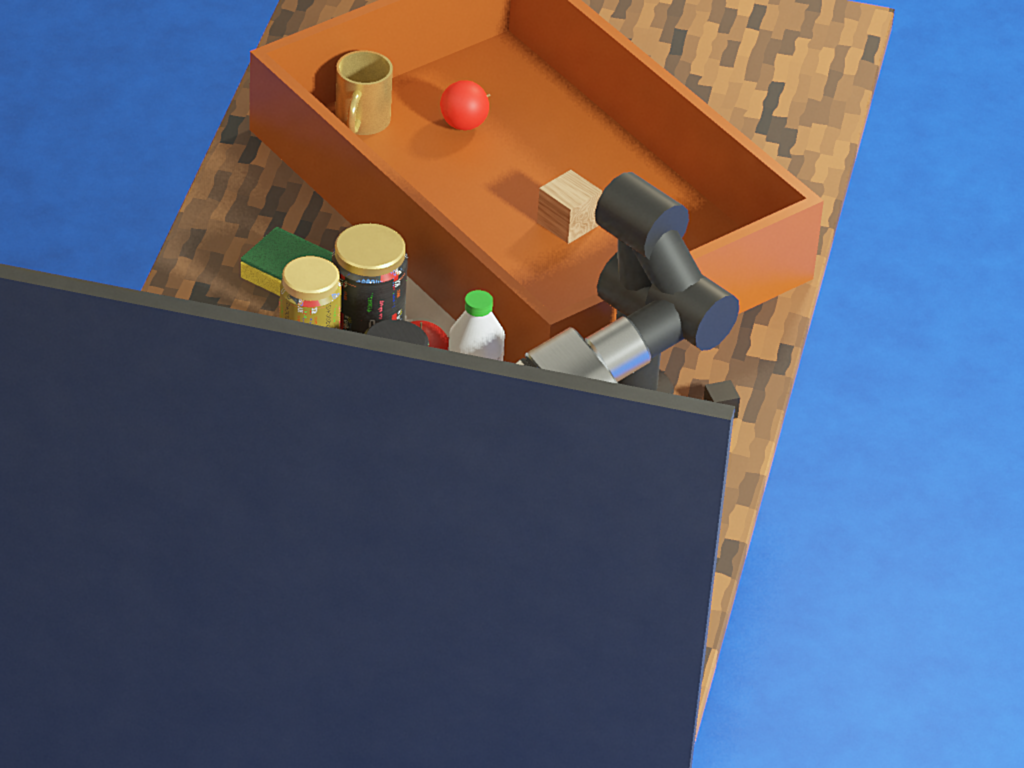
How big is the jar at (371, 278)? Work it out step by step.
True size ≈ 11.2 cm
Edge pixels: (365, 224), (377, 322)
Size in pixels = sqrt((377 - 365)^2 + (322 - 224)^2) = 99 px
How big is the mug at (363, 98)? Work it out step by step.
True size ≈ 10.3 cm
Edge pixels: (362, 134), (365, 51)
Size in pixels = sqrt((365 - 362)^2 + (134 - 51)^2) = 83 px
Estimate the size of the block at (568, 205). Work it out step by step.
True size ≈ 8.5 cm
Edge pixels: (541, 187), (597, 225)
Size in pixels = sqrt((597 - 541)^2 + (225 - 187)^2) = 68 px
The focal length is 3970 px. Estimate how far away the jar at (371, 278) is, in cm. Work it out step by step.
Depth = focal length * true size / size in pixels = 3970 * 11.2 / 99 = 449.1 cm
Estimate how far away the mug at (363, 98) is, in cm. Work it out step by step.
Depth = focal length * true size / size in pixels = 3970 * 10.3 / 83 = 492.7 cm
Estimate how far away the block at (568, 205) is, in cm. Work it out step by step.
Depth = focal length * true size / size in pixels = 3970 * 8.5 / 68 = 496.2 cm
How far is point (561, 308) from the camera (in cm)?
463.9
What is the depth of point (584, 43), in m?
4.90
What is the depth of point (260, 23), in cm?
606.4
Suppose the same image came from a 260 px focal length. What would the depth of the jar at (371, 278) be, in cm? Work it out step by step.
Depth = focal length * true size / size in pixels = 260 * 11.2 / 99 = 29.4 cm
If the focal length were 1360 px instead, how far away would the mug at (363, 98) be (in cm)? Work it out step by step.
Depth = focal length * true size / size in pixels = 1360 * 10.3 / 83 = 168.8 cm
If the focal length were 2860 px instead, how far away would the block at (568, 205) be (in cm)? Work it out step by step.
Depth = focal length * true size / size in pixels = 2860 * 8.5 / 68 = 357.5 cm
